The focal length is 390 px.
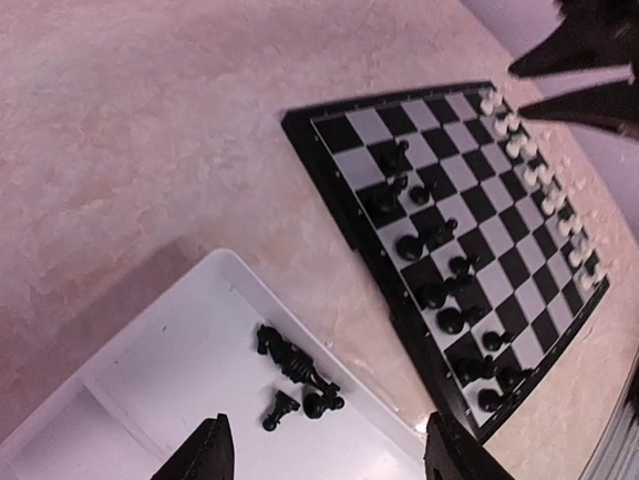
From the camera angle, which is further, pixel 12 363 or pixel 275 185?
pixel 275 185

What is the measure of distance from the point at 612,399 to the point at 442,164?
0.327 meters

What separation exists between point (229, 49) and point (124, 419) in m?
0.292

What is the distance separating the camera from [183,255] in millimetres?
230

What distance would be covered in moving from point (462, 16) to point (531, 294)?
0.435 metres

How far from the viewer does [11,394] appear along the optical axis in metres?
0.161

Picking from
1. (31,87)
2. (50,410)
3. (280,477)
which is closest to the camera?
(50,410)

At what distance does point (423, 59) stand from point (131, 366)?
41.2cm

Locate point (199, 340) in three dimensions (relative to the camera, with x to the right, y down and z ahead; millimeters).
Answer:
(-68, 57, 212)

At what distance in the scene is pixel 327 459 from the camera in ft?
0.689

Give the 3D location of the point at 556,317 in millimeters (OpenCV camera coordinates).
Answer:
(215, 70, 306)

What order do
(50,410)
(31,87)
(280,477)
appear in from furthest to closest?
1. (31,87)
2. (280,477)
3. (50,410)

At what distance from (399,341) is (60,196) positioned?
0.246 metres

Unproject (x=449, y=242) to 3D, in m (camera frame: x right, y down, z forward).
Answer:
(0.098, 0.002, 0.287)

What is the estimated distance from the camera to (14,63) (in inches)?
8.97

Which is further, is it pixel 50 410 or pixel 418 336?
pixel 418 336

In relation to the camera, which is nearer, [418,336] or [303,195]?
[418,336]

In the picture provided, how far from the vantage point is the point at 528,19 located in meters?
0.509

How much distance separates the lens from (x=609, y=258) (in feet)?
1.344

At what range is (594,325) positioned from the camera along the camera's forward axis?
34.9 centimetres

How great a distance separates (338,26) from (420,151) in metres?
0.174

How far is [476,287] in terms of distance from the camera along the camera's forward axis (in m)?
0.281

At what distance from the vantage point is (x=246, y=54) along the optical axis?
0.310 metres
